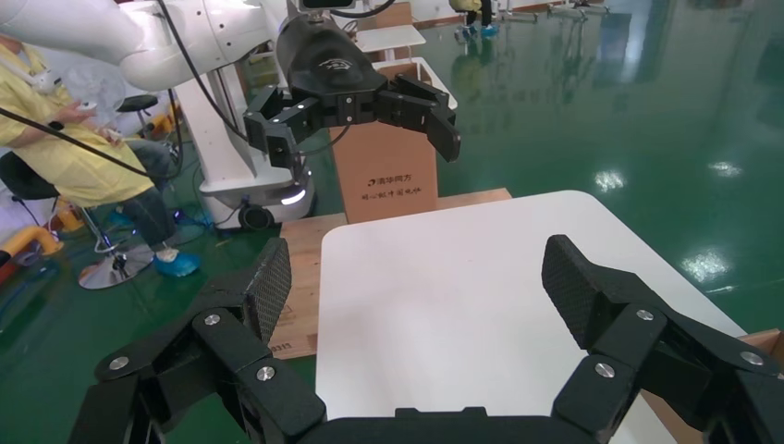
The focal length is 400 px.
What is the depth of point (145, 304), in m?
2.01
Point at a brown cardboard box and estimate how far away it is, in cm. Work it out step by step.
Location: (385, 154)
Endpoints: (338, 177), (434, 161)
Size in the image = √((434 − 338)² + (177 − 161)²) = 97 px
Actual size ≈ 38.1 cm
Distance = focal length × actual size ÷ size in the image = 400 × 38.1 ÷ 97 = 157.1 cm
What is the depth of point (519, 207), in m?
0.84
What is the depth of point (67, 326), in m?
1.92
